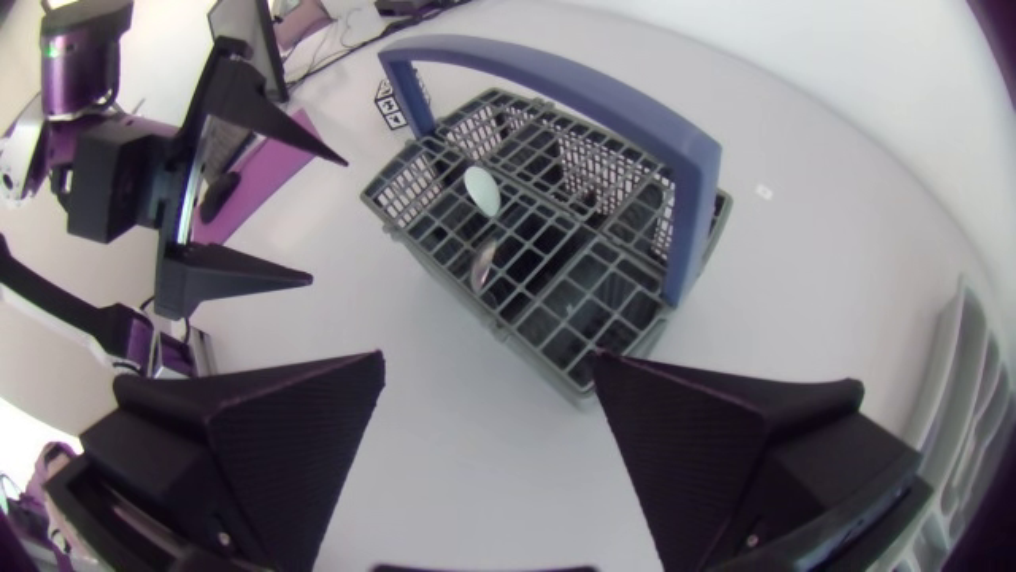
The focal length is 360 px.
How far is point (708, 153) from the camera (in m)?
0.09
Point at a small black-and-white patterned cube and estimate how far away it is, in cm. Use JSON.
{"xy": [386, 102], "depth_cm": 45.8}
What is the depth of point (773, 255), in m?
0.27
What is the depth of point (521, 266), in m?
0.20
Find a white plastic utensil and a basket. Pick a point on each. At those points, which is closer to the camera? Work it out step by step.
White plastic utensil: pixel (481, 185), depth ≈ 19.9 cm
Basket: pixel (569, 301), depth ≈ 17.8 cm
Compare the depths: 17.8 < 19.9
Closer: basket
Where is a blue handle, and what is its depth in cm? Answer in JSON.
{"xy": [569, 81], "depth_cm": 11.2}
